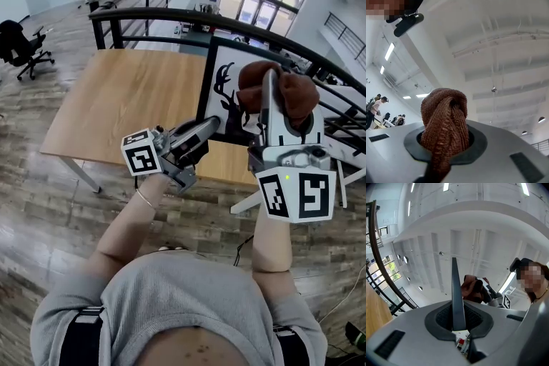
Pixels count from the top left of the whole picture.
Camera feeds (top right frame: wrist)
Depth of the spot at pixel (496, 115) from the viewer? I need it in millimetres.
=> ~4496 mm
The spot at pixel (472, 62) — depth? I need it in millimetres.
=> ~2321 mm
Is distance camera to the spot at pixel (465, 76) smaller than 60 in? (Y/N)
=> N
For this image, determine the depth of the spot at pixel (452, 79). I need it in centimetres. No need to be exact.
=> ~186 cm
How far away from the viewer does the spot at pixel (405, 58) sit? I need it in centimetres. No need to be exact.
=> ~234 cm
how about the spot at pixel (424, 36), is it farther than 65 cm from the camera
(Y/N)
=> Y
